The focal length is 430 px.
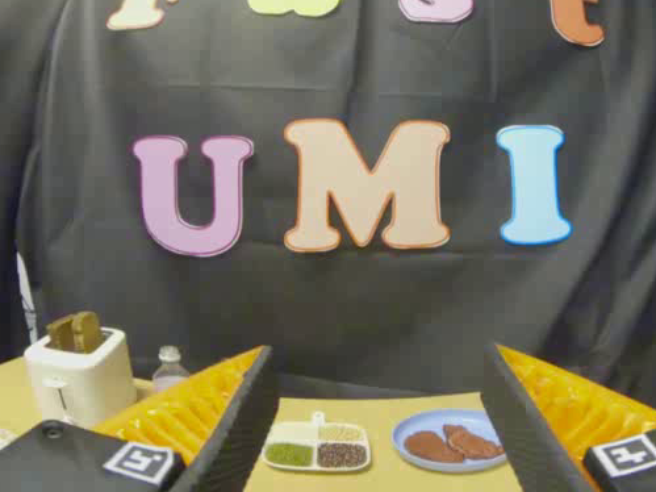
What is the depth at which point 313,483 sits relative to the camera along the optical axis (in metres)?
0.505

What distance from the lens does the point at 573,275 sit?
79.3cm

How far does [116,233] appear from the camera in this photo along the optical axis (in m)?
0.921

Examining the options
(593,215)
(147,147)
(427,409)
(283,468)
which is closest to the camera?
(283,468)

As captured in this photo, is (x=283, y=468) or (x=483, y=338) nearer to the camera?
(x=283, y=468)

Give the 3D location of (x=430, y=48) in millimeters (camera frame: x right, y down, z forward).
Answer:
(224, -509, 854)

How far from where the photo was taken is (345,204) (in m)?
0.874

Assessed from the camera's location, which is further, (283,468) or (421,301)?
(421,301)

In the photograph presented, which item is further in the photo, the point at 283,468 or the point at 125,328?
the point at 125,328

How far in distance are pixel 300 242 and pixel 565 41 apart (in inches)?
32.88

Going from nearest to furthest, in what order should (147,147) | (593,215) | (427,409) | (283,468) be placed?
(283,468)
(427,409)
(593,215)
(147,147)

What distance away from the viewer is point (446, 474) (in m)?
0.512

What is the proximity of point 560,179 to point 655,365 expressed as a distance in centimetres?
58.9

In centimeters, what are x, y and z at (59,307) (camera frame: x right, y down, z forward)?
(-67.0, 20.1, 91.5)

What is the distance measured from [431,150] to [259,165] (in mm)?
365

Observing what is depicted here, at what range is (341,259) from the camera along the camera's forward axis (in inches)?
34.64

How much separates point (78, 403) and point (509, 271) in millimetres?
825

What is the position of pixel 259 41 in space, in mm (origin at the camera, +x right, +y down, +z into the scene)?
(-175, -534, 888)

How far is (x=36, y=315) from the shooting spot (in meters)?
0.929

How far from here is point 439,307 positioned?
2.814 feet

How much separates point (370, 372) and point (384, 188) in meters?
0.450

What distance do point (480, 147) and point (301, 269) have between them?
1.562 ft

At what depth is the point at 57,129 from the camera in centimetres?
89.8
